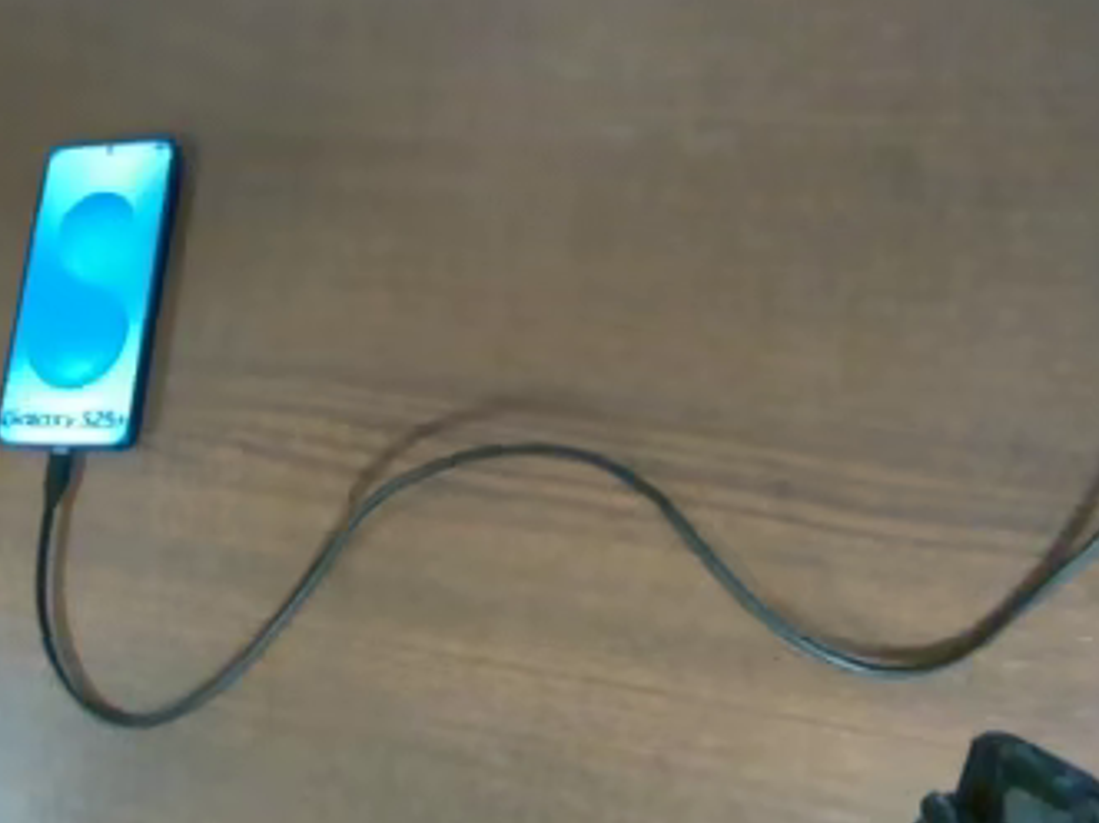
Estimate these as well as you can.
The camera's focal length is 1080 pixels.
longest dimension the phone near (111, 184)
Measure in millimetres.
approximately 160 mm
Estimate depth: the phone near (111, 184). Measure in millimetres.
approximately 543 mm
